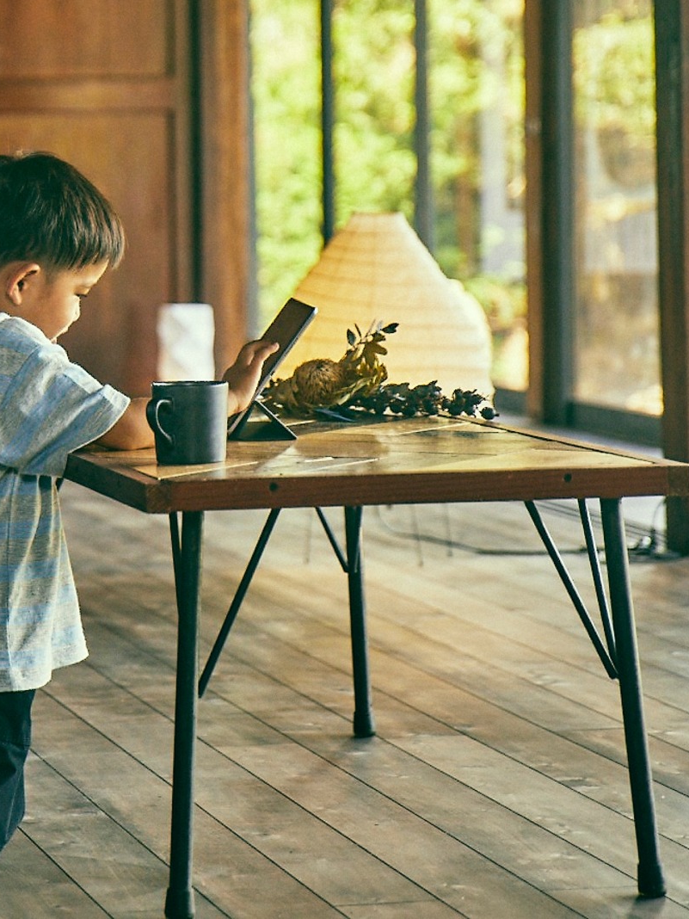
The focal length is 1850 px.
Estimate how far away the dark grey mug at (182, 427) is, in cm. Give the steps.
Endpoints: (187, 380), (187, 464)
Physical size ≈ 9.1 cm
Apparent size = 464 - 380 = 84 px
Depth = focal length * physical size / apparent size = 1850 * 9.1 / 84 = 200.4 cm
